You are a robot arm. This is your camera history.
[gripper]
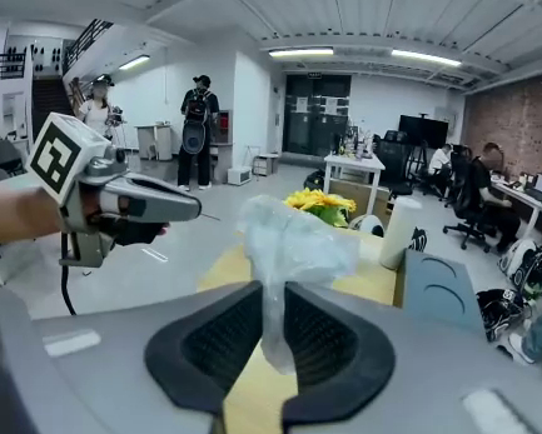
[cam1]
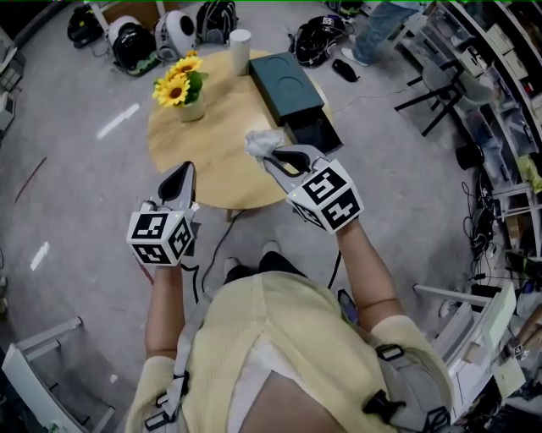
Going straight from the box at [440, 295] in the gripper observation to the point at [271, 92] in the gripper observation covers 16 feet.
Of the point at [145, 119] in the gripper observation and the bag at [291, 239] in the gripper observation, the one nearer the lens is the bag at [291, 239] in the gripper observation.
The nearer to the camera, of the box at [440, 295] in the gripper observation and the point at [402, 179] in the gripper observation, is the box at [440, 295] in the gripper observation.
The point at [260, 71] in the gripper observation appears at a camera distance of 11 feet.
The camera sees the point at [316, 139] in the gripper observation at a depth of 16 feet.
